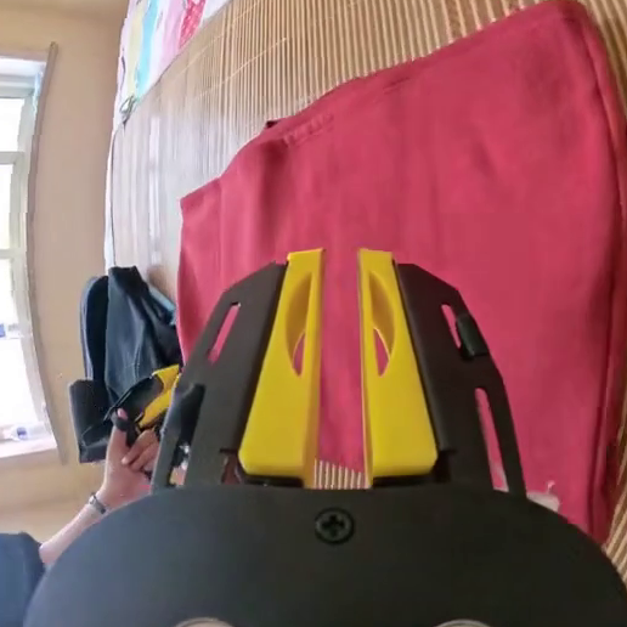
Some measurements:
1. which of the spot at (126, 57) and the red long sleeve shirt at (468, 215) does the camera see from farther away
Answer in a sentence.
The spot at (126, 57) is the more distant one.
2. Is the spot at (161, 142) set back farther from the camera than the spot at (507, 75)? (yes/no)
yes
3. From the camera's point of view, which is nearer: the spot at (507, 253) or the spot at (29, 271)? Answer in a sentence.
The spot at (507, 253) is closer.
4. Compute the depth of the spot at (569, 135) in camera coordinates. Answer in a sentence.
The depth is 15.8 cm.
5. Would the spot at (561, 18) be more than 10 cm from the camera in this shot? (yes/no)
yes
